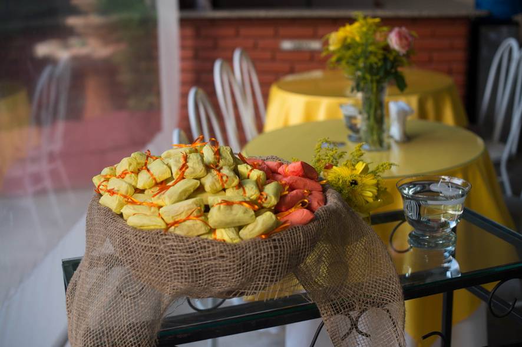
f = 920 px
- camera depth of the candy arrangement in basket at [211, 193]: 61.4 inches.
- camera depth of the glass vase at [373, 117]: 101.5 inches.
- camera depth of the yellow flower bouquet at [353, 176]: 69.1 inches.
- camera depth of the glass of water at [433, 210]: 71.5 inches.
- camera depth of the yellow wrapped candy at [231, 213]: 58.5 inches.
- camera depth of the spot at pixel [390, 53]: 97.5 inches.
